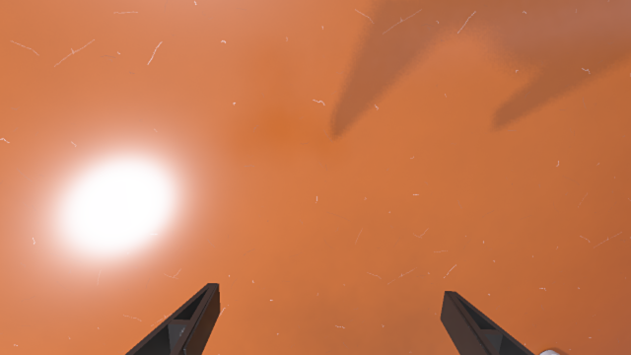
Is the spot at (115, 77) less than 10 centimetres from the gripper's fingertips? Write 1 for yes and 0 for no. 0
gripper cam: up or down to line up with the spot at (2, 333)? Down.
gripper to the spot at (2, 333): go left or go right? Left.
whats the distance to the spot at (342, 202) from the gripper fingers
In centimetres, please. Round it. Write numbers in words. Eleven centimetres.
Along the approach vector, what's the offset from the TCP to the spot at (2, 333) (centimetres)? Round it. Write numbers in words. Eight centimetres.
